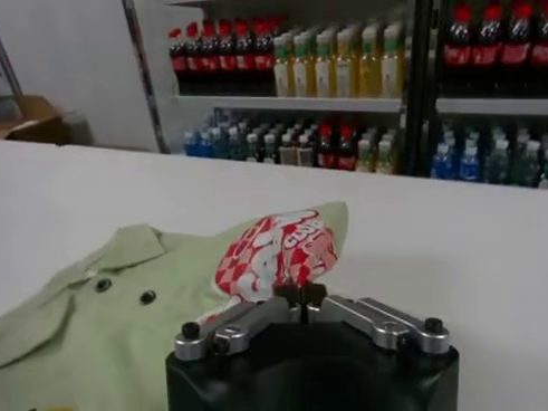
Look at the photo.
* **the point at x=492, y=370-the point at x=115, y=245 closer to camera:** The point at x=492, y=370
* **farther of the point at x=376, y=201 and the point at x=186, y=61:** The point at x=186, y=61
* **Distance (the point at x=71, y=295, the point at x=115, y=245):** 8.0 cm
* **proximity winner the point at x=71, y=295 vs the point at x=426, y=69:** The point at x=71, y=295
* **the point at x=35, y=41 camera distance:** 244.5 cm
